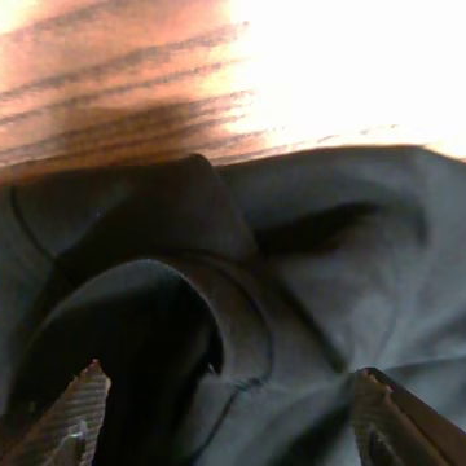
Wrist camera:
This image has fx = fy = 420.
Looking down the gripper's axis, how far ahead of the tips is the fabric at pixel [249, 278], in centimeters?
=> 4.2 cm.
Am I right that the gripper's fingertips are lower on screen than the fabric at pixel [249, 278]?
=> Yes.
